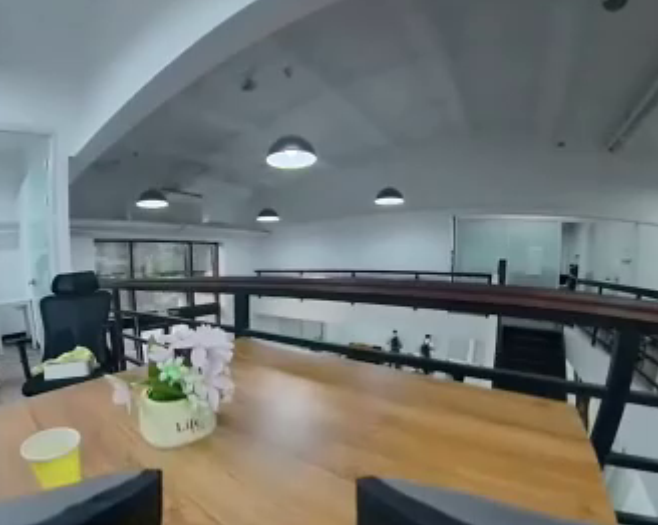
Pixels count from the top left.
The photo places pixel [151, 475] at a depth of 7 centimetres.
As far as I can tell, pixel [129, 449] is 33 centimetres from the camera.
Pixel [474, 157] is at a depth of 513 centimetres.
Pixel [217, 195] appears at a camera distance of 606 centimetres.
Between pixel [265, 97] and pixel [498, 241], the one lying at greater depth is pixel [498, 241].
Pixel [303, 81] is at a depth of 370 centimetres.
